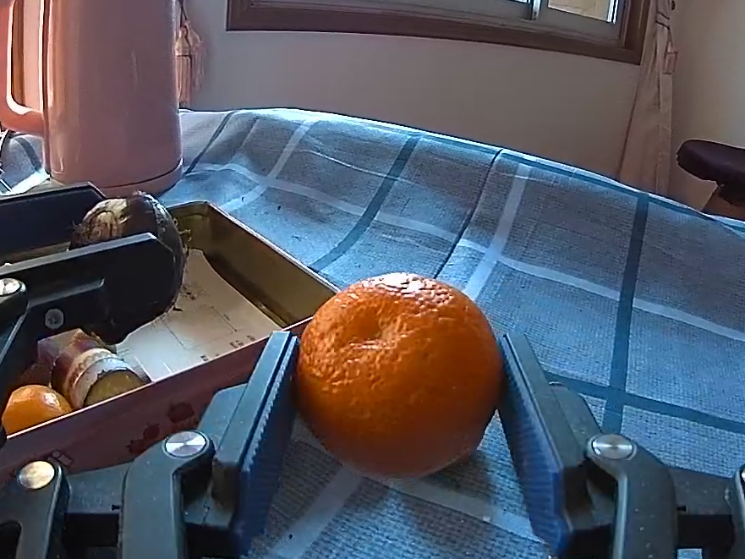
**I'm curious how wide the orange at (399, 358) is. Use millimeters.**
43 mm

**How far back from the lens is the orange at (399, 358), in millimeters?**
98 mm

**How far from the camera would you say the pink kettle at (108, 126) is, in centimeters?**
40.0 cm

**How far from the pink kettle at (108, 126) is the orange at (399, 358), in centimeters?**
40.5 cm

